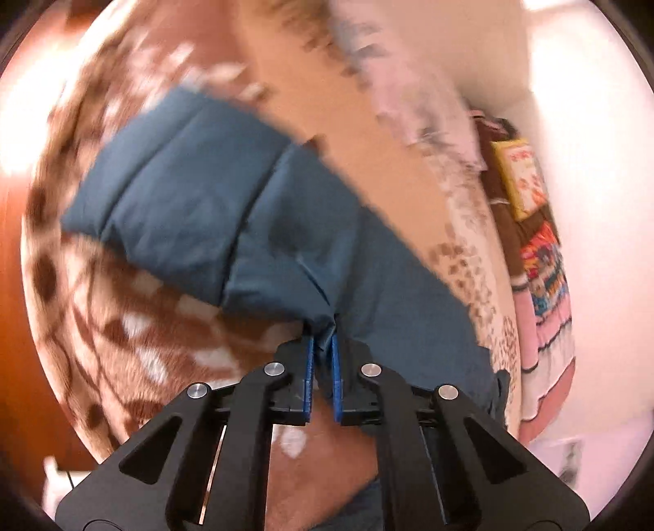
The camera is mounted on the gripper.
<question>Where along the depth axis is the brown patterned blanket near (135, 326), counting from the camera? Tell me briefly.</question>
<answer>Depth: 0.093 meters.</answer>
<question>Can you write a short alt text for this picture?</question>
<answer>A robot gripper holds a quilted blue fabric item above a bed with a brown and tan patterned blanket.</answer>
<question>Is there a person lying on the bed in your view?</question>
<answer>No, nobody is visible on the bed.</answer>
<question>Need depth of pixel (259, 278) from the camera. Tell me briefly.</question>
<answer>It's about 0.108 meters away.</answer>
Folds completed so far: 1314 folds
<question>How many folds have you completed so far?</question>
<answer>1314 folds</answer>
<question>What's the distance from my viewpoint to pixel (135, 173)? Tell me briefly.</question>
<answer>It's roughly 0.084 meters from the lens.</answer>
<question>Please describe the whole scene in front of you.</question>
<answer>My black gripper is at a piece of quilted blue fabric that stretches across a bed covered in brown and tan patterned bedding. A shiny reddish-brown floor shows on the left, and a pale wall is on the right. Near the wall there is a bundle of colourful fabrics.</answer>
